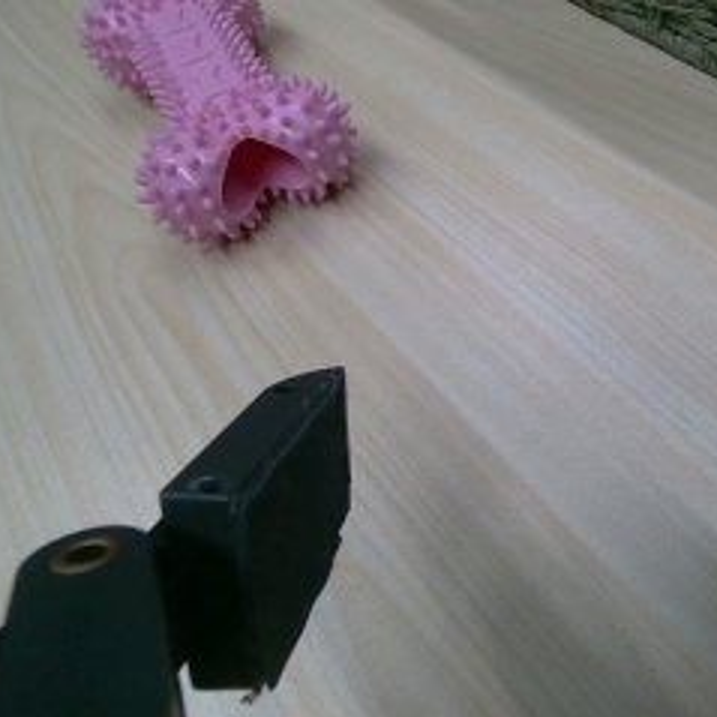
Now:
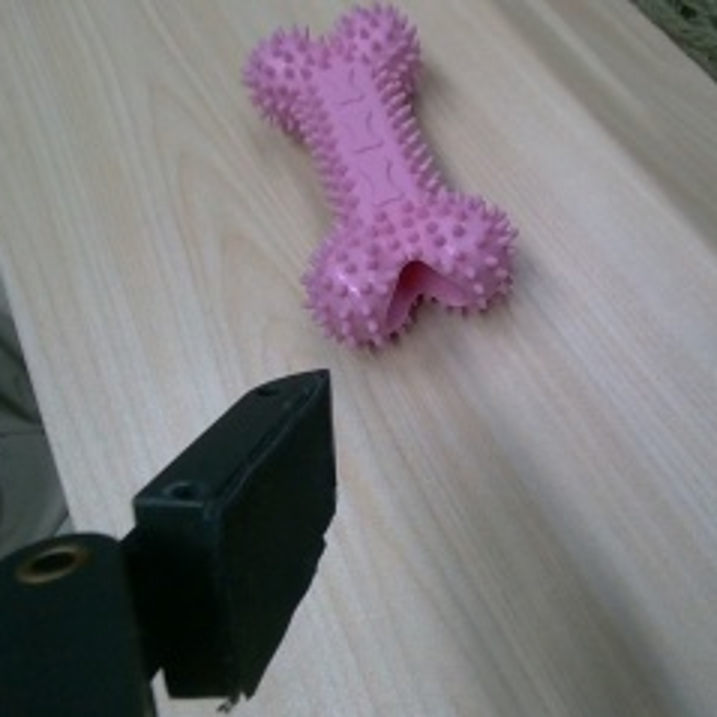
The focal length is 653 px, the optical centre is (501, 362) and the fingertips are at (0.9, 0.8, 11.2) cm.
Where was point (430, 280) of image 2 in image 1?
[270, 166]
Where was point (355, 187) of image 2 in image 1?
[185, 91]
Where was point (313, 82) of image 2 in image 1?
[144, 23]
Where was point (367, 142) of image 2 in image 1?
[196, 55]
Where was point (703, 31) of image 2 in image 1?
out of view
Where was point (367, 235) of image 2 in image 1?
[195, 123]
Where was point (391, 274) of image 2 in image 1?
[220, 148]
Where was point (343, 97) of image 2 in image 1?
[173, 28]
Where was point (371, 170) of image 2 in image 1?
[200, 75]
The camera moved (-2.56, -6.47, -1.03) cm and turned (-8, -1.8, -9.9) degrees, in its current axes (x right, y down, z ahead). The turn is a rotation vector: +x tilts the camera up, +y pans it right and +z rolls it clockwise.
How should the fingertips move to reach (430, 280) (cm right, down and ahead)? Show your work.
Same point in image 1: (270, 166)
Lens distortion: small
With the camera's turn undone = (270, 166) rotated by (8, 1.8, 9.9) degrees = (327, 27)
Disparity in y = 27 - 280 = -253 px
Pixels from centre = 27 - 362 = -335 px
Depth = (focal length * move down - pixels from centre * move ahead) / disparity = (653 * (-6.47) - (-335) * (-1.03)) / (-253) = (-4224.91 - 345.05) / (-253) = -4569.96 / (-253) = 18.1 cm
Right of the camera = (x - centre x) * depth / focal length = (430 - 501) * 18.1 / 653 = -2.0 cm
Down from the camera = (y - centre y) * depth / focal length = (280 - 362) * 18.1 / 653 = -2.3 cm
From the fingertips = (right, down, depth) - fingertips = (-2.0, -2.3, 18.1) - (0.9, 0.8, 11.2) = (-2.9, -3.1, 6.9) cm
Is that point where the fingertips would close? no
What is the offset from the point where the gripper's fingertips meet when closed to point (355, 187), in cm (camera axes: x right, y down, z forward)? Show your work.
Same point in image 1: (185, 91)
Lens distortion: small
With the camera's turn undone = (185, 91) rotated by (8, 1.8, 9.9) degrees = (249, -72)
Disparity in y = -72 - 187 = -259 px
Pixels from centre = -72 - 362 = -434 px
Depth = (focal length * move down - pixels from centre * move ahead) / disparity = (653 * (-6.47) - (-434) * (-1.03)) / (-259) = (-4224.91 - 447.02) / (-259) = -4671.93 / (-259) = 18.0 cm
Right of the camera = (x - centre x) * depth / focal length = (355 - 501) * 18.0 / 653 = -4.0 cm
Down from the camera = (y - centre y) * depth / focal length = (187 - 362) * 18.0 / 653 = -4.8 cm
From the fingertips = (right, down, depth) - fingertips = (-4.0, -4.8, 18.0) - (0.9, 0.8, 11.2) = (-4.9, -5.6, 6.8) cm
Is that point where the fingertips would close? no
